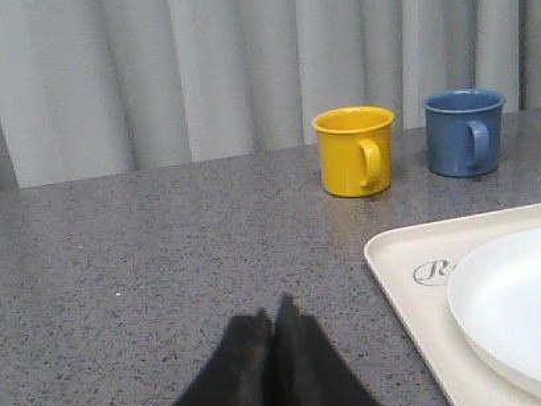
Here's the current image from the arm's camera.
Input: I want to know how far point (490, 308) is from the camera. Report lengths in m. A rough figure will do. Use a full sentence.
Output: In this image, the depth of point (490, 308) is roughly 0.42 m.
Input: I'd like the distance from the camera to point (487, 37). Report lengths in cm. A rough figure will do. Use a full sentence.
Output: Along the camera's viewing axis, point (487, 37) is 77 cm out.
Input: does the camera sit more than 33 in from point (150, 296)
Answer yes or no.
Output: No
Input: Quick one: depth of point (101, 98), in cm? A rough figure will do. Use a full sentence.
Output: From the lens, point (101, 98) is about 73 cm away.
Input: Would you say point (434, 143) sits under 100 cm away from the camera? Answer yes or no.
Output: Yes
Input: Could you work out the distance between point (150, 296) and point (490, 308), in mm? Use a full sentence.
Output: Taking depth into account, point (150, 296) and point (490, 308) are 244 mm apart.
